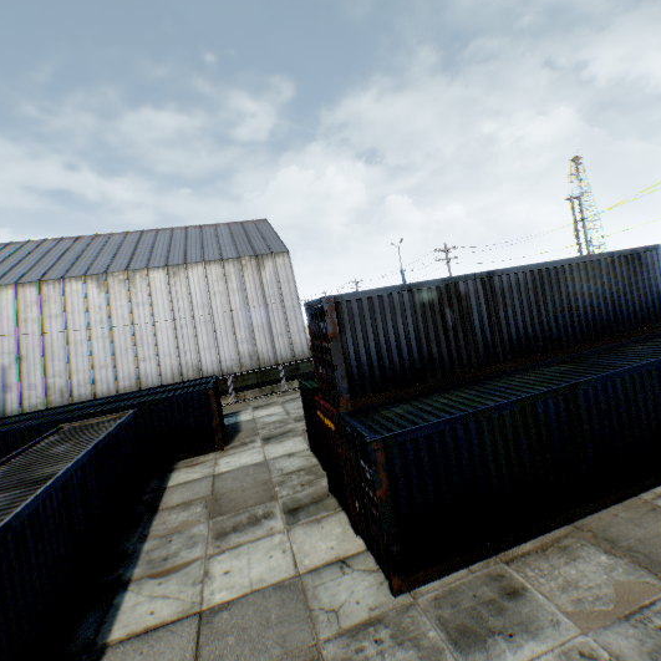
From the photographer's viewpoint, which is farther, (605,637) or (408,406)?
(408,406)

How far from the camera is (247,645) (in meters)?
7.58

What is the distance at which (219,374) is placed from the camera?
1259 inches

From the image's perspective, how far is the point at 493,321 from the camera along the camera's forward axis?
11.4m

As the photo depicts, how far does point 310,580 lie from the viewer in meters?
8.94

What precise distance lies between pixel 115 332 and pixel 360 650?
1173 inches

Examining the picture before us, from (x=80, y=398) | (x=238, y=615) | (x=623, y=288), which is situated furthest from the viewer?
(x=80, y=398)

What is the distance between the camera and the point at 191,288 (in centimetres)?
3291

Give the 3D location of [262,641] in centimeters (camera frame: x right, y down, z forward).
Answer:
(-119, 552, 759)

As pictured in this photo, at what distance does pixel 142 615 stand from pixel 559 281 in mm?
13688

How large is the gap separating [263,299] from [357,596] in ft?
90.7

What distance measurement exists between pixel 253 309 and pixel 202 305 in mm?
4012

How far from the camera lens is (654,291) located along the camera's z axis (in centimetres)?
1300

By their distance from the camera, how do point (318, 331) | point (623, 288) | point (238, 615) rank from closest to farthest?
1. point (238, 615)
2. point (318, 331)
3. point (623, 288)

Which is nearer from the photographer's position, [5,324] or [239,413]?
[239,413]

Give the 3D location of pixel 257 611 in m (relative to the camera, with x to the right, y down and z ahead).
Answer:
(-1.42, 5.52, 8.36)

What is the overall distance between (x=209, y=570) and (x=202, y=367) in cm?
2302

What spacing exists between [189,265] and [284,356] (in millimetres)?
10821

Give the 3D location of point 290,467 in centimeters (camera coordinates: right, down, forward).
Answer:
(-146, 514, 1562)

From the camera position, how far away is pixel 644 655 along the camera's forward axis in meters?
5.78

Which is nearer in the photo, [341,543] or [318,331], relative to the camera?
[341,543]

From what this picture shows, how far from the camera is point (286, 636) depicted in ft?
24.8

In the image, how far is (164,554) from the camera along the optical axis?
36.8 ft
